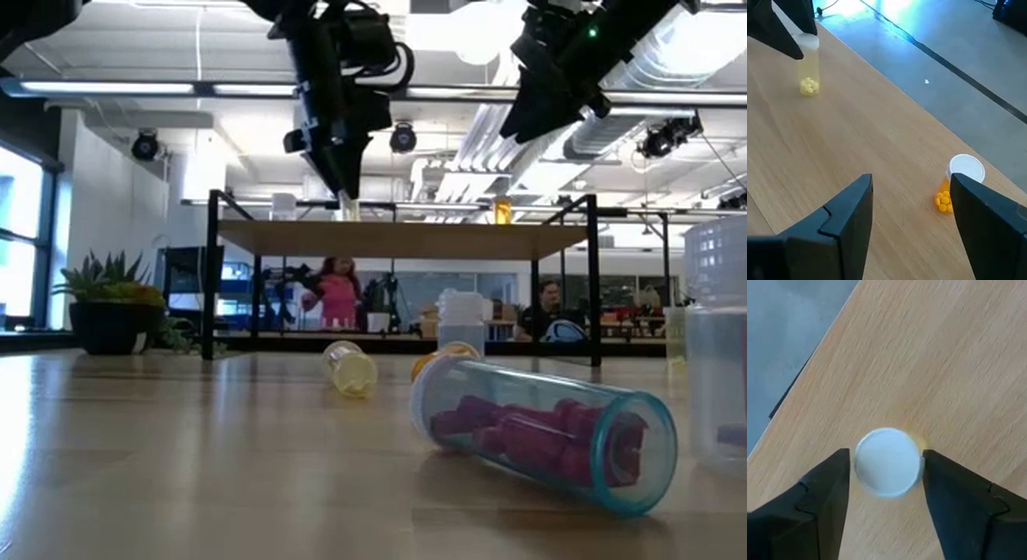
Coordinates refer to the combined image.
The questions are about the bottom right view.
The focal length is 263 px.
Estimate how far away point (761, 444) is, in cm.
17.3
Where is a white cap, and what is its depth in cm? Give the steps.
Pixel: (865, 481)
Opposite edges: (863, 437), (912, 486)
Apparent size = sqrt((912 - 863)^2 + (486 - 437)^2) = 69 px
Actual size: about 2.5 cm
Distance from the camera = focal length * actual size / apparent size = 263 * 2.5 / 69 = 9.5 cm
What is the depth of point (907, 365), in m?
0.159
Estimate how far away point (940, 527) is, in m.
0.087
